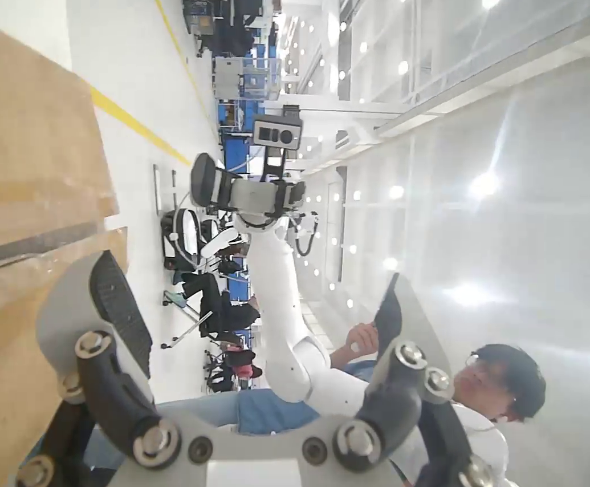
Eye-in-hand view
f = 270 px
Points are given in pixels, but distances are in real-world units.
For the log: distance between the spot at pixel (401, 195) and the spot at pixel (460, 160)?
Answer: roughly 1.51 meters
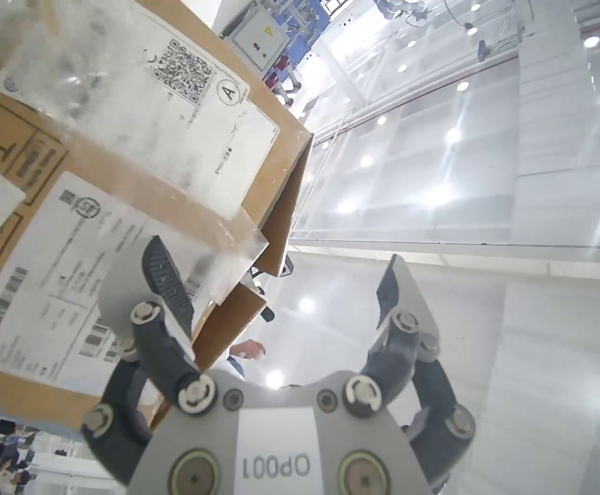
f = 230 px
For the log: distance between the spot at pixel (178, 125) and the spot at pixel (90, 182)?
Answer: roughly 0.05 meters
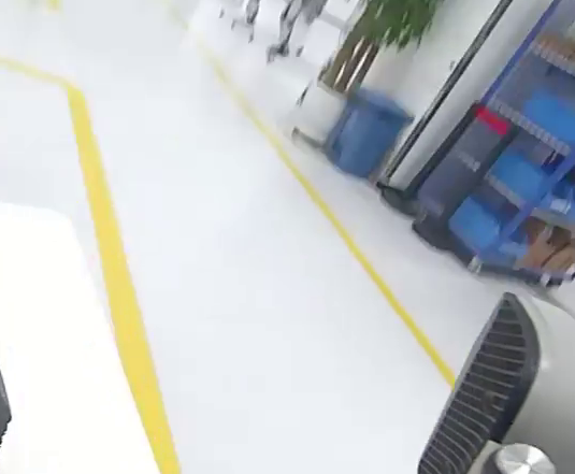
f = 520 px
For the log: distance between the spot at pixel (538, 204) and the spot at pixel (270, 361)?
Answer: roughly 1.95 meters
